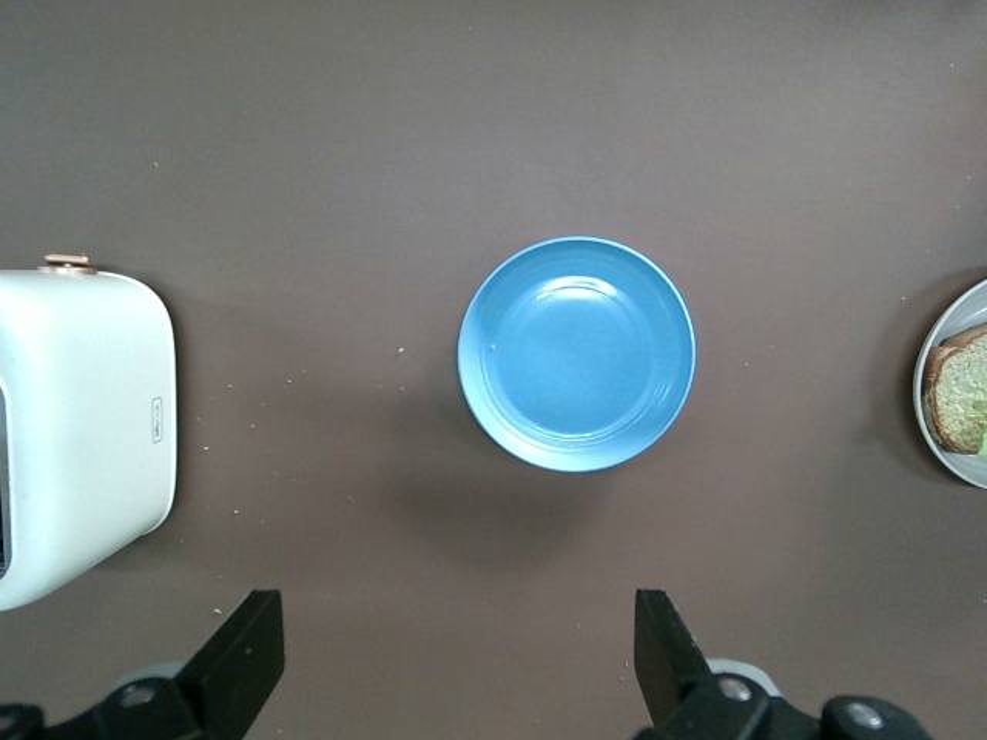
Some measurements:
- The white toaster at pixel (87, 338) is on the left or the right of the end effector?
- Left
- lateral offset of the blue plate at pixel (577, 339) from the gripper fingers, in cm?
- Right by 7.8 centimeters
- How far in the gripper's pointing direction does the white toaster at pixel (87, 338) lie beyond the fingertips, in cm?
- 24.8 centimeters
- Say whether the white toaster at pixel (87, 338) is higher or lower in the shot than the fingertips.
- Higher
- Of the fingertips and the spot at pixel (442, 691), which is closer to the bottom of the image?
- The spot at pixel (442, 691)
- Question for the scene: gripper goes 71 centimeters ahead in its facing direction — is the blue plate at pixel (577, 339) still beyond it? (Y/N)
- N
